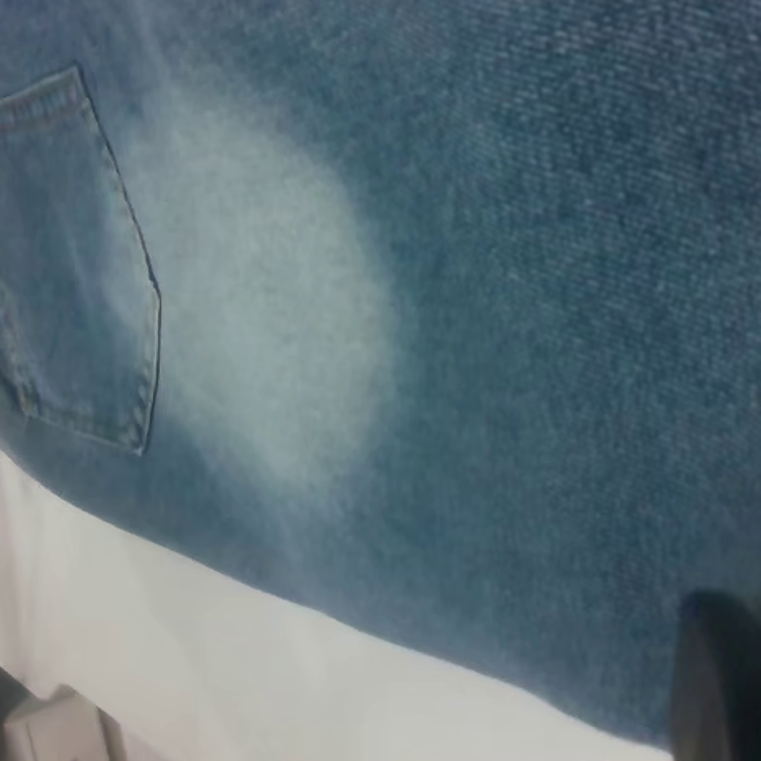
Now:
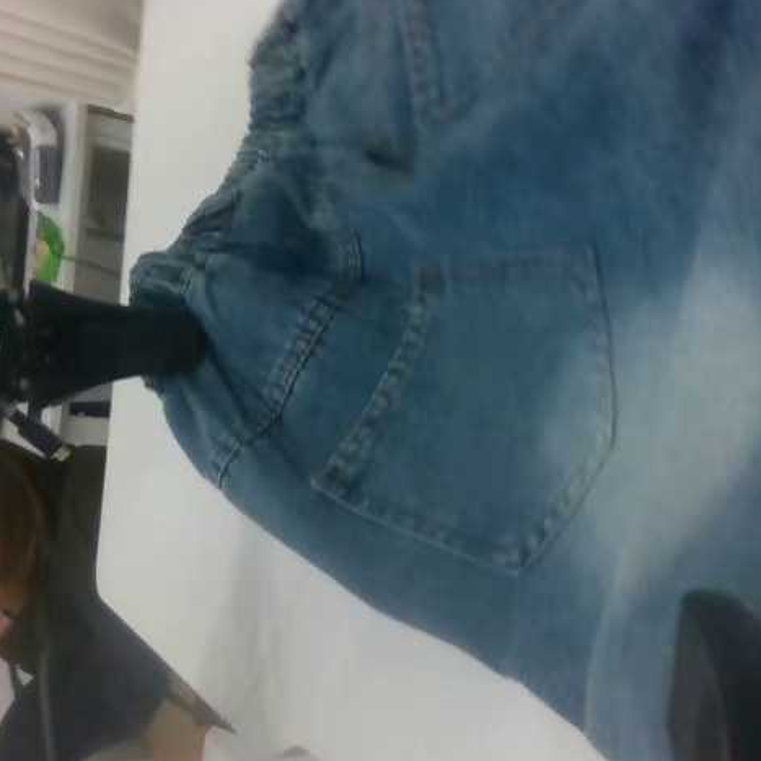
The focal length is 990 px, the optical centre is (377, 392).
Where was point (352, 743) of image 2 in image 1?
[101, 674]
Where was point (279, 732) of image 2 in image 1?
[46, 677]
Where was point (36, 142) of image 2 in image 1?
out of view
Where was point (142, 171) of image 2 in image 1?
out of view
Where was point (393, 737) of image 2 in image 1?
[127, 659]
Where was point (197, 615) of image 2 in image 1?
out of view
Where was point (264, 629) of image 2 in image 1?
[4, 574]
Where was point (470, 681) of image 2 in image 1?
[166, 584]
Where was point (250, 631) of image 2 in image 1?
out of view
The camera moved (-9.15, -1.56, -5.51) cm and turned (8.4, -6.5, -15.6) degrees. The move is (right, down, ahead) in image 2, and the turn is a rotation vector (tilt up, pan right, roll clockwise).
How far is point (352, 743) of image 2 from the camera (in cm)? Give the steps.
Match in image 1: (101, 674)
Lens distortion: small
Corrected for the turn = (101, 674) rotated by (-8.4, 6.5, 15.6) degrees = (122, 753)
Parallax in x = 122 - 352 = -230 px
Pixels from centre = 122 - 377 = -255 px
Depth = (focal length * move right - pixels from centre * move ahead) / parallax = (990 * (-9.15) - (-255) * (-5.51)) / (-230) = (-9058.5 - 1405.05) / (-230) = -10463.55 / (-230) = 45.5 cm
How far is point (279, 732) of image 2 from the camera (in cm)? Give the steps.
Match in image 1: (46, 677)
Lens distortion: small
Corrected for the turn = (46, 677) rotated by (-8.4, 6.5, 15.6) degrees = (69, 739)
Parallax in x = 69 - 279 = -210 px
Pixels from centre = 69 - 377 = -308 px
Depth = (focal length * move right - pixels from centre * move ahead) / parallax = (990 * (-9.15) - (-308) * (-5.51)) / (-210) = (-9058.5 - 1697.08) / (-210) = -10755.58 / (-210) = 51.2 cm
